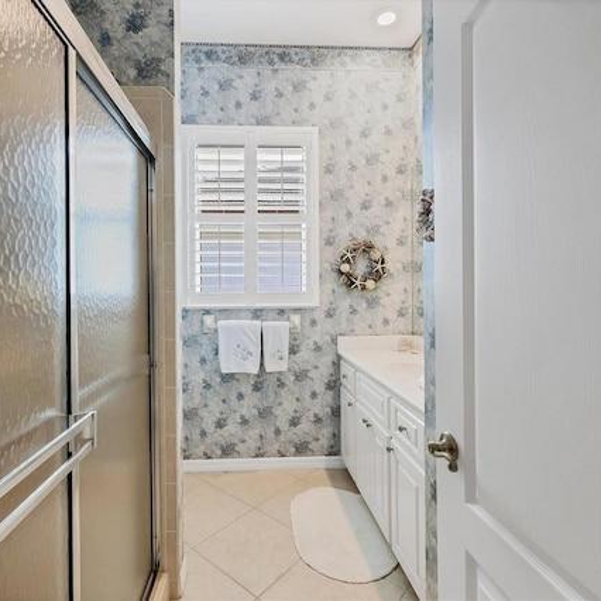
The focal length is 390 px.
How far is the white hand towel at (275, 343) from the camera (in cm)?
266.8
